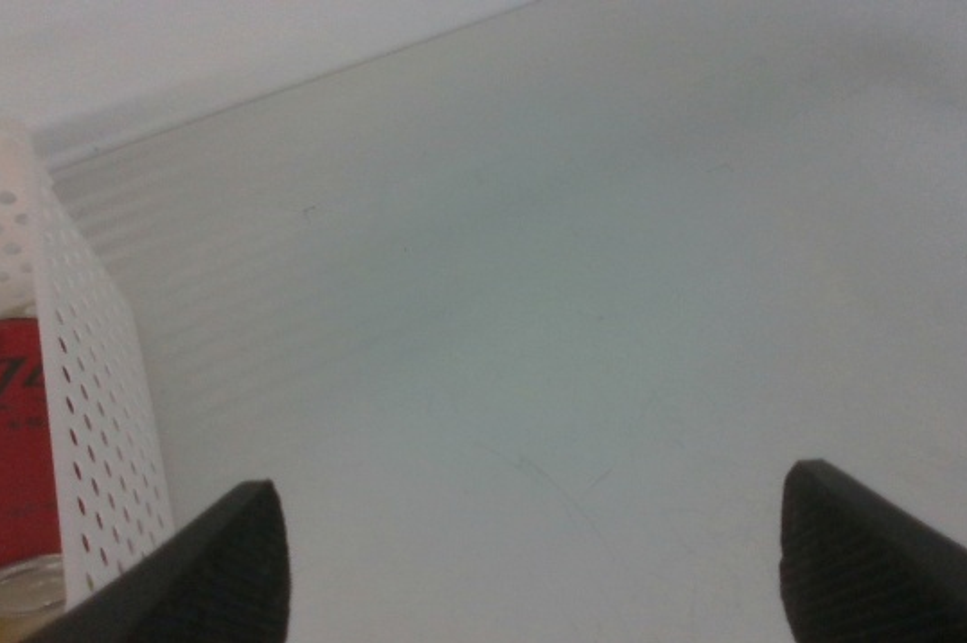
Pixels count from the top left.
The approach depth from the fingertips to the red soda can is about two hundred forty-five millimetres.
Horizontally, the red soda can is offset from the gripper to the left.
